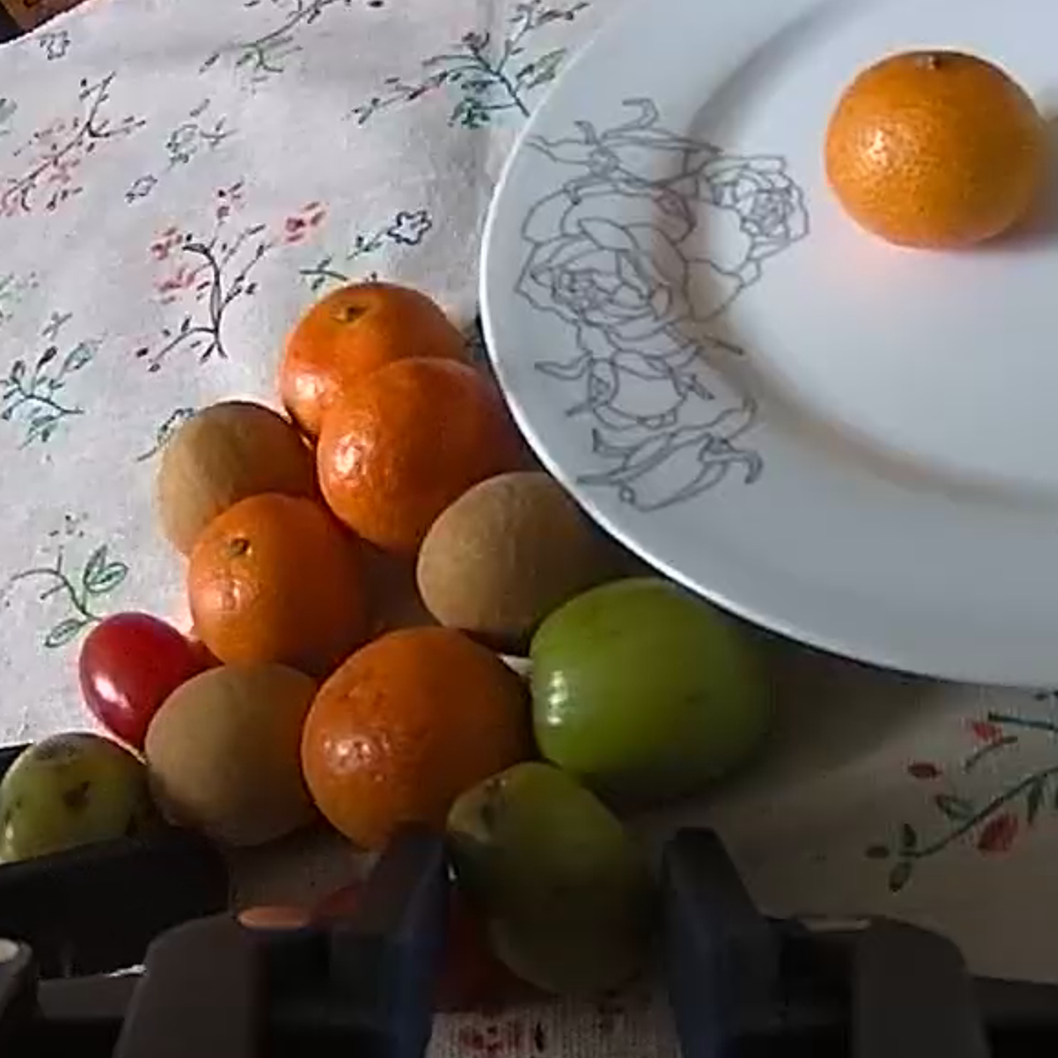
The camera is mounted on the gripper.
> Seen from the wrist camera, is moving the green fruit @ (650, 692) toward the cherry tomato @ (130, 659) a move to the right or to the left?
left
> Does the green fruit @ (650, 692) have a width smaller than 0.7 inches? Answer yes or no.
no
